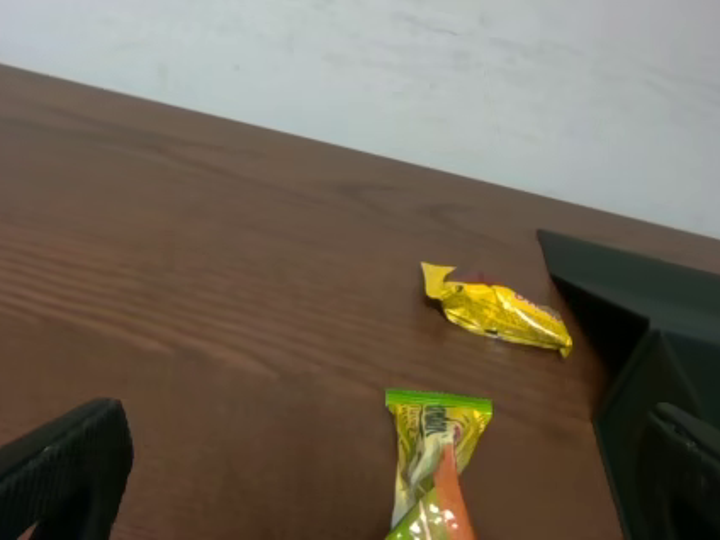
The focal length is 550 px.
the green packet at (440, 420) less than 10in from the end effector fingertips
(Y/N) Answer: Y
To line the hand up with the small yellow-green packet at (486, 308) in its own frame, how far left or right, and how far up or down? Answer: 3.0in right, 5.8in down
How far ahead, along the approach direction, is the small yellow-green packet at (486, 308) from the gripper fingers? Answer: 10.2in
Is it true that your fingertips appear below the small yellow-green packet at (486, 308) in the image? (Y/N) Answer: Y
